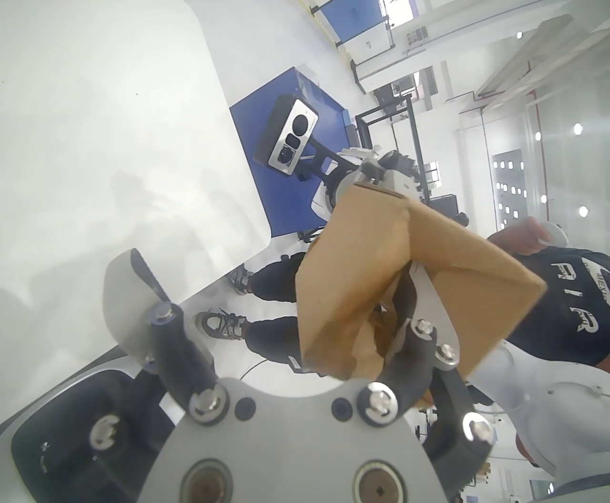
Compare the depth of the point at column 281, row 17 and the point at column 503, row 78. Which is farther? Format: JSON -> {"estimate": "point at column 503, row 78"}
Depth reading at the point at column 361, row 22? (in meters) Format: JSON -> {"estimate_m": 3.84}
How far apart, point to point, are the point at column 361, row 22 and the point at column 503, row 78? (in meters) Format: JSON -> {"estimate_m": 4.02}
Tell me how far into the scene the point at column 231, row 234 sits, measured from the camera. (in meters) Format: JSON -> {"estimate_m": 0.49}
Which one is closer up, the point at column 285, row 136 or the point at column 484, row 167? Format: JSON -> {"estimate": "point at column 285, row 136"}
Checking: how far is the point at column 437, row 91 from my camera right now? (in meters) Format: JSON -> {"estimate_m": 5.58}
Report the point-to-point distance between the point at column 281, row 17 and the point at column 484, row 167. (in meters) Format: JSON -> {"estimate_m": 5.87}
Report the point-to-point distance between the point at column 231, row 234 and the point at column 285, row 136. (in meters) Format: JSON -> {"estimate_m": 0.32}
